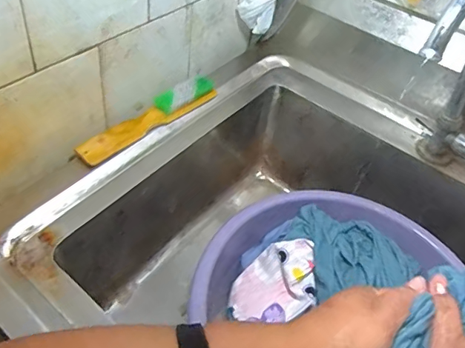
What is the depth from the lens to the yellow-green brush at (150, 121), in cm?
57.0
